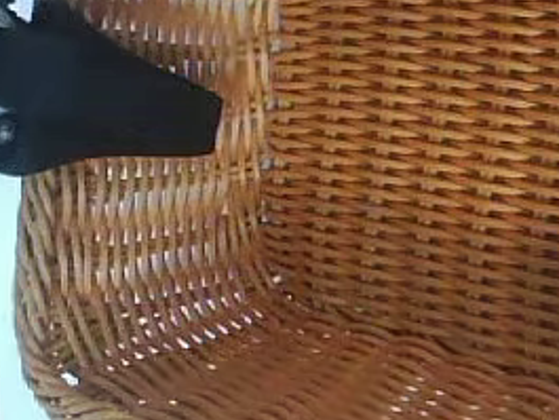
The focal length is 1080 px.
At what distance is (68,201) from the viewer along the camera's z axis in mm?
355

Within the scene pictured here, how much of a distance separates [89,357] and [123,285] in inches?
1.02

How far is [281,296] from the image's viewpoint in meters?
0.384

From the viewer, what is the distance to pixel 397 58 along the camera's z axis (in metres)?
0.345

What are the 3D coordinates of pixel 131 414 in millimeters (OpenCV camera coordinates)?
(-43, 60, 329)

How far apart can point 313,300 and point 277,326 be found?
15mm

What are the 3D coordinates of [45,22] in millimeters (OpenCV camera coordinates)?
(-68, -55, 326)

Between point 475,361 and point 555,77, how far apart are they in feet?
0.293

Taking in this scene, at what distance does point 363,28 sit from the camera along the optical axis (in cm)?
35.2

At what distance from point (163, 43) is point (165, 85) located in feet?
0.096

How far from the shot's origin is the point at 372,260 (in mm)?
353

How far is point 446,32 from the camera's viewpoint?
33.1 cm

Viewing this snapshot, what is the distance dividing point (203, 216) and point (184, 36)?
6.3 centimetres

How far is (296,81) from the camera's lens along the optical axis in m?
0.374

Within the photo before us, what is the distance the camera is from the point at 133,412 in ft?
1.088

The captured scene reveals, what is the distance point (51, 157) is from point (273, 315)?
101 millimetres

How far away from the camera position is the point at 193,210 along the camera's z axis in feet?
1.244

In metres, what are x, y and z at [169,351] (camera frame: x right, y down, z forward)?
(-0.036, 0.046, 0.363)
